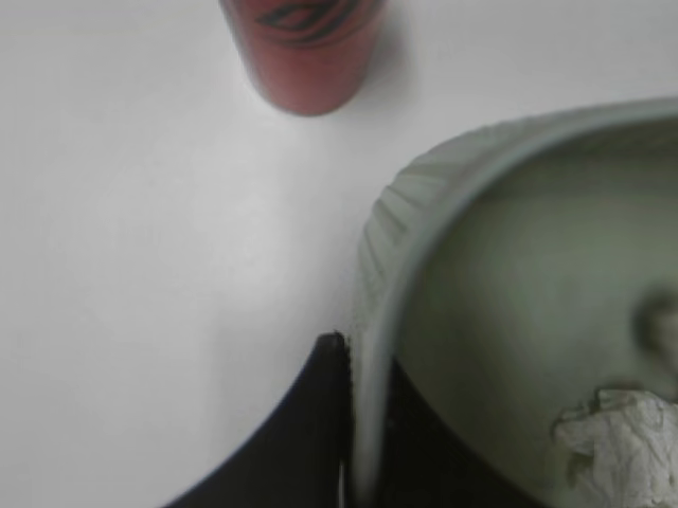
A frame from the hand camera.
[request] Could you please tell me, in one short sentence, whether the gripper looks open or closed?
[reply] It's hard to tell, because the rim of a container hides part of the dark gripper at the bottom of the view.
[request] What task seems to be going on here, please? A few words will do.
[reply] Possibly handling or moving a pale container
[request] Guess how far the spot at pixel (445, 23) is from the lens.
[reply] Around 237mm
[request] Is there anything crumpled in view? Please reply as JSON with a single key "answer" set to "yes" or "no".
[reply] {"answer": "yes"}
